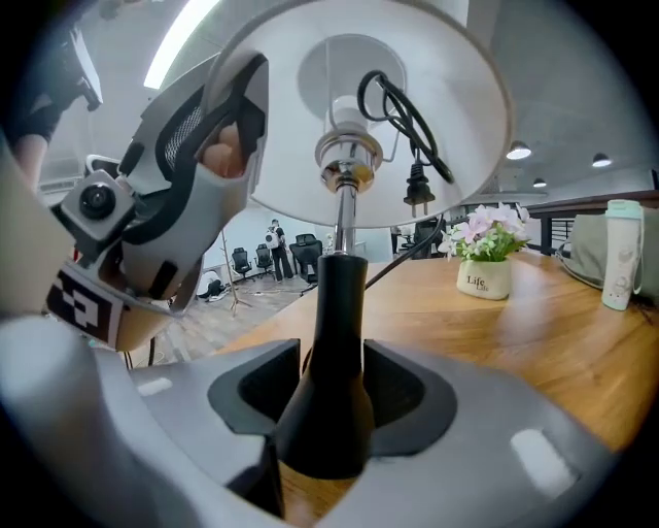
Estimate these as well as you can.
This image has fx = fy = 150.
As for the surface at (255, 336) and the surface at (439, 351), the farther away is the surface at (255, 336).
The segment joining the surface at (295, 226) and the surface at (255, 336) has a length of 4.56 meters.
From where the picture was taken, the surface at (393, 325) is about 0.24 meters away.
The surface at (206, 305) lies at a distance from the surface at (439, 351) of about 3.73 meters.
Between the surface at (206, 305) and the surface at (295, 226), the one more in the foreground is the surface at (206, 305).
The camera sees the surface at (300, 309) at a depth of 0.37 meters.
The surface at (428, 306) is at a depth of 0.27 meters.
The vector from the surface at (393, 325) to the surface at (428, 306) has a length of 0.09 meters.
